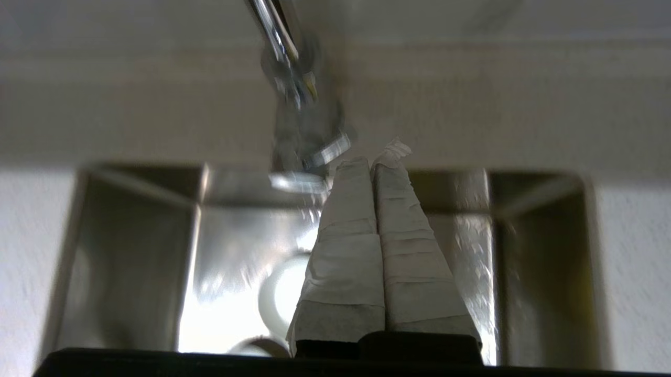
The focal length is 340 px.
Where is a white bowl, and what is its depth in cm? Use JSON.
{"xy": [278, 298], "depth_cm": 50.3}
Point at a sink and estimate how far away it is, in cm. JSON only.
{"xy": [131, 251], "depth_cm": 44.8}
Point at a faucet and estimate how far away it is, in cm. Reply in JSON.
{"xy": [299, 120], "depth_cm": 26.5}
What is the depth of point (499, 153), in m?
0.316
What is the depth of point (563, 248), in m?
0.334
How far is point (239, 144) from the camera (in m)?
0.348
